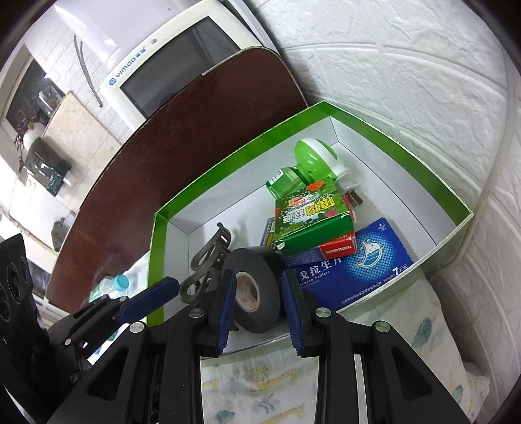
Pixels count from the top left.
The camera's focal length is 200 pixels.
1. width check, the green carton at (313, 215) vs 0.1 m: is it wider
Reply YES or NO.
NO
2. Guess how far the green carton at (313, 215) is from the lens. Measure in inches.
about 5.6 in
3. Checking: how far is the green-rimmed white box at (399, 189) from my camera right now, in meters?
about 0.154 m
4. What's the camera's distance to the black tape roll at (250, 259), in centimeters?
about 14.3 cm
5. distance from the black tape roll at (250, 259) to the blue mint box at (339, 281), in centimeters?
about 7.0 cm
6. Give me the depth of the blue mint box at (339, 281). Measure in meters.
about 0.140 m
